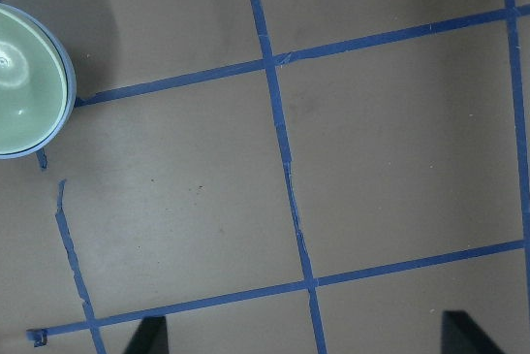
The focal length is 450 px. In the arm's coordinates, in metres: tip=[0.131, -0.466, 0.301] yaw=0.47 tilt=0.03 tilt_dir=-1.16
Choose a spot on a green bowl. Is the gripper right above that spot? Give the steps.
Green bowl: pixel (11, 78)
Going straight down, the gripper lands at: (281, 174)
Error right in the image ~ -0.256 m
Error up in the image ~ 0.103 m
Image right, in the arm's axes = (cos(yaw), sin(yaw)) = (cos(0.47), sin(0.47)) = (0.892, 0.453)
Image up, in the arm's axes = (-sin(yaw), cos(yaw)) = (-0.453, 0.892)
Move = error right * image right + error up * image up = -0.256 * (0.892, 0.453) + 0.103 * (-0.453, 0.892) = (-0.275, -0.024) m
Goal = tip + move = (0.131, -0.466) + (-0.275, -0.024) = (-0.144, -0.490) m
Distance to move = sqrt((-0.275)**2 + (-0.024)**2) = 0.276 m
Lined up (within 0.02 m)? 0.276 >= 0.02, so no
